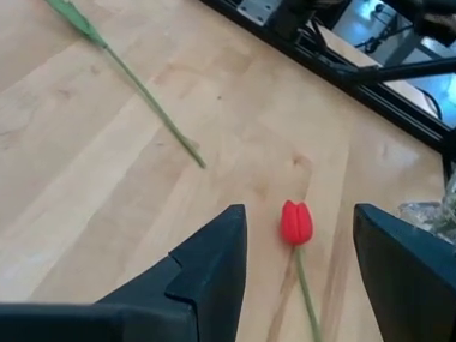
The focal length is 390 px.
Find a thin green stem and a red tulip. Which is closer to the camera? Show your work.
Thin green stem: pixel (155, 106), depth ≈ 45.3 cm
Red tulip: pixel (297, 229), depth ≈ 40.7 cm
Comparison: 40.7 < 45.3
Answer: red tulip
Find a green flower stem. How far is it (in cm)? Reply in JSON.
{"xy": [317, 331], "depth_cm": 37.6}
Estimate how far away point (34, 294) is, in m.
0.287
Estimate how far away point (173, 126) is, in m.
0.447
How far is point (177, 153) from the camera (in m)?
0.428
